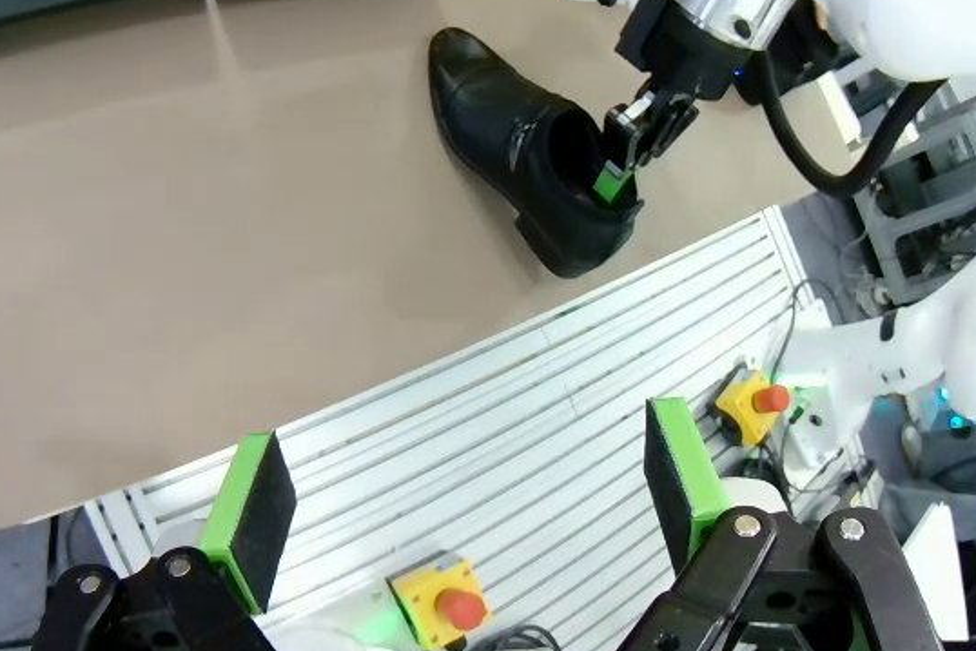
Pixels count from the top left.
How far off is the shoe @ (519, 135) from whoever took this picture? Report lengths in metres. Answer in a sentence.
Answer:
The distance between the lens and the shoe @ (519, 135) is 0.541 metres.
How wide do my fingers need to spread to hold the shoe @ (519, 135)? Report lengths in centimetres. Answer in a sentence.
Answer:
The real width of the shoe @ (519, 135) is roughly 10.3 centimetres.
